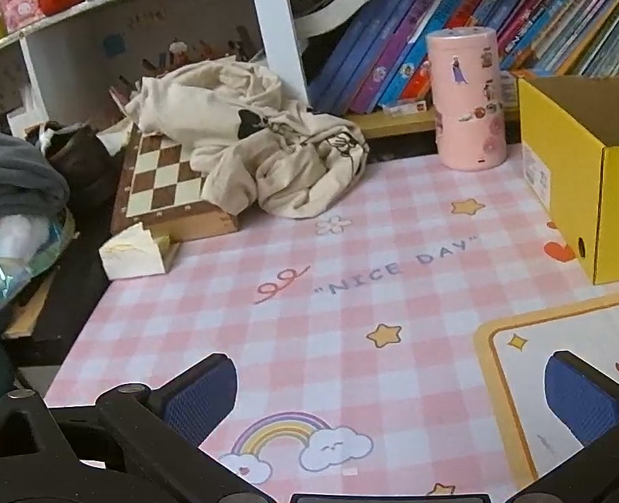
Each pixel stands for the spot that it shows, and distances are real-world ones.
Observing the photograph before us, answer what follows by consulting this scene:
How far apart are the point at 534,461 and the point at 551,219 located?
0.894 ft

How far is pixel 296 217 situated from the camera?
0.564 meters

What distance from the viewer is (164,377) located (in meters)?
0.387

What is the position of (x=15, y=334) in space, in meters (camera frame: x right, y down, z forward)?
(-0.319, 0.088, 0.472)

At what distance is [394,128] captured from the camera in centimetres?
65.3

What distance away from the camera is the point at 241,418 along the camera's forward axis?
1.094 ft

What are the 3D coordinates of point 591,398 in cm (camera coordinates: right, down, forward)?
(6.5, 3.6, 10.3)

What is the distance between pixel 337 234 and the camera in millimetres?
518

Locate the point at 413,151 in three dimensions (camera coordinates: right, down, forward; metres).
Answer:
(0.143, -0.140, 0.685)

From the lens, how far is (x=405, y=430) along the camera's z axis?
0.963 feet

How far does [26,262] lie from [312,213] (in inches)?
13.00

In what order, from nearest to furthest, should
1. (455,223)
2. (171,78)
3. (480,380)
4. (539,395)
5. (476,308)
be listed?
(539,395) → (480,380) → (476,308) → (455,223) → (171,78)

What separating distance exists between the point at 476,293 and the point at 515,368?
0.291ft

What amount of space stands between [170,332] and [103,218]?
229 millimetres

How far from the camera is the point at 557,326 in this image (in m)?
0.330

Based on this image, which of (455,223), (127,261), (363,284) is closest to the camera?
(363,284)

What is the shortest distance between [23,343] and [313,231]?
1.116ft

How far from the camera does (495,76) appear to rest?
0.524m

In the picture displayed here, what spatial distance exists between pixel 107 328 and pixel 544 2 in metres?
0.687

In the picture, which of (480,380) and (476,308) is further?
(476,308)

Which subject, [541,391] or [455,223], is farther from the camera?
[455,223]

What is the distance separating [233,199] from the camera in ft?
1.764

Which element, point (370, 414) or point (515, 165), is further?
point (515, 165)
